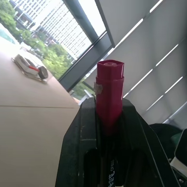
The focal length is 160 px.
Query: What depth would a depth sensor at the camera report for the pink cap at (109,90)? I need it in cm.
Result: Close to 6.6 cm.
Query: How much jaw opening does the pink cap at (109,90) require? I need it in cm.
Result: About 1.2 cm.
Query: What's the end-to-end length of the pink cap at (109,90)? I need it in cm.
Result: It comes to about 3.4 cm.
